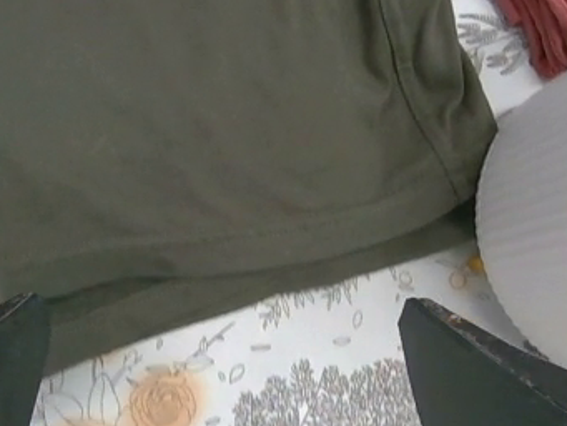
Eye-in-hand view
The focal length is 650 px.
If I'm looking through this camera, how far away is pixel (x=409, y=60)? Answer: Approx. 30.5 cm.
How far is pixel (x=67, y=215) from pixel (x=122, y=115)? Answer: Approx. 4.3 cm.
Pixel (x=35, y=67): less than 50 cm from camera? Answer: Yep.
